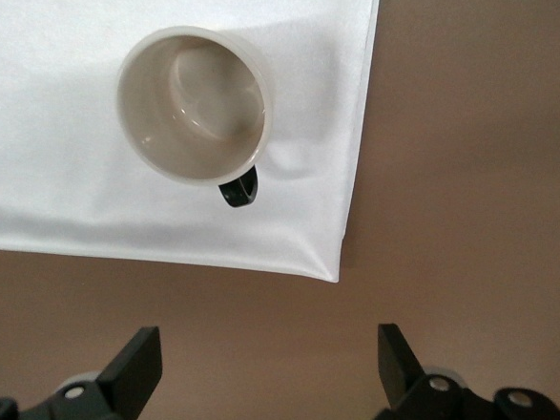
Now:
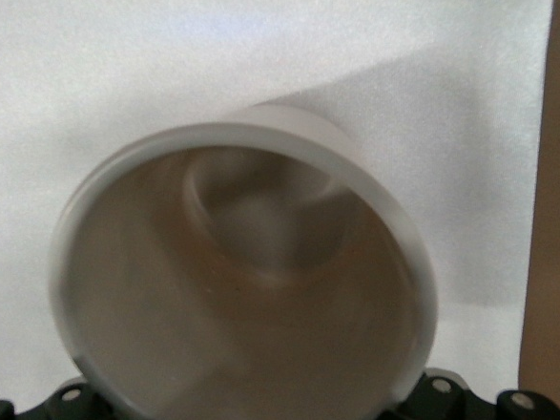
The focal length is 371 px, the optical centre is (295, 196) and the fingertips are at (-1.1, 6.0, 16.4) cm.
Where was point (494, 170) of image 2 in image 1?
[339, 84]
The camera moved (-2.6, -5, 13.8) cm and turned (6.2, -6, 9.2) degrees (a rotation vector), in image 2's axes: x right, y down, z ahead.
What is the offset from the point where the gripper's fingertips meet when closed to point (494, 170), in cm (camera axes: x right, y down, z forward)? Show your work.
Match in image 1: (339, 84)
Lens distortion: small
Corrected for the turn = (339, 84) rotated by (-6.2, 6, -9.2) degrees = (362, 117)
Parallax in x = 362 - 494 = -132 px
Pixels from centre = 362 - 295 = 67 px
Depth = (focal length * move right - pixels from centre * move ahead) / parallax = (371 * (-2.6) - 67 * 13.8) / (-132) = (-964.6 - 924.6) / (-132) = -1889.2 / (-132) = 14.3 cm
Right of the camera = (x - centre x) * depth / focal length = (494 - 295) * 14.3 / 371 = 7.7 cm
Down from the camera = (y - centre y) * depth / focal length = (170 - 196) * 14.3 / 371 = -1.0 cm
Offset = (right, down, depth) - fingertips = (7.7, -1.0, 14.3) - (-1.1, 6.0, 16.4) = (8.8, -7.0, -2.1) cm
Between the fingers? no
